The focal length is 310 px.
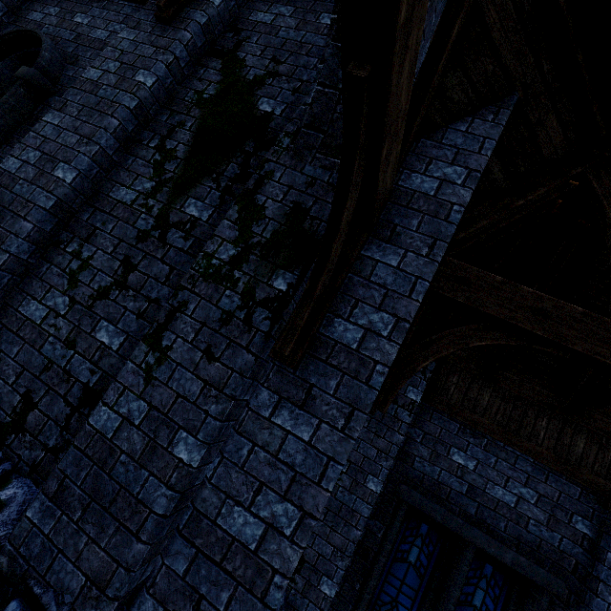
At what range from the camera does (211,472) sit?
2.19m

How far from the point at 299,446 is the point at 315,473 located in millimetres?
200

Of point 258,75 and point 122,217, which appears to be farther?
point 258,75

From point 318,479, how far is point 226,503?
0.65 m

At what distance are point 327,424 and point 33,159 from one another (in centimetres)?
428

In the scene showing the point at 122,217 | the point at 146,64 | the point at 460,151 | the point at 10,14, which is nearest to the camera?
the point at 460,151

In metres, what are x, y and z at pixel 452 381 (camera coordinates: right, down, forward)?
(2.47, 1.28, 5.14)

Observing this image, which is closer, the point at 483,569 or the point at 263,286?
the point at 263,286

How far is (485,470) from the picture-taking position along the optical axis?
15.5 feet

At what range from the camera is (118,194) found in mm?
3508

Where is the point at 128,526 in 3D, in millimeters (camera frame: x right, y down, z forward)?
(-1241, 1549, 2141)

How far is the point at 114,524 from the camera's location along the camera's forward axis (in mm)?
2156

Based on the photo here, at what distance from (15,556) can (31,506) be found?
12.2 inches

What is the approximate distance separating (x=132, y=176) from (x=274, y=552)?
12.9ft

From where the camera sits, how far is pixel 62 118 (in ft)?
11.9

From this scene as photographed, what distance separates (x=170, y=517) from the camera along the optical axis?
7.29ft

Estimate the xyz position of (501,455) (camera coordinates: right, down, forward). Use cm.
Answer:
(305, 233, 474)

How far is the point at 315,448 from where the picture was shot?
6.98 feet

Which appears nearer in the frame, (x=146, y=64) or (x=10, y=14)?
(x=146, y=64)

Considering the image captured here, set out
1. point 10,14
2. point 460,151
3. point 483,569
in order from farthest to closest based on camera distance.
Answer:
point 10,14, point 483,569, point 460,151

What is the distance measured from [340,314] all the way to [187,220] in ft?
6.60

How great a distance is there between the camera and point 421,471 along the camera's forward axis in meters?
4.83

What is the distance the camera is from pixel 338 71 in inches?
110
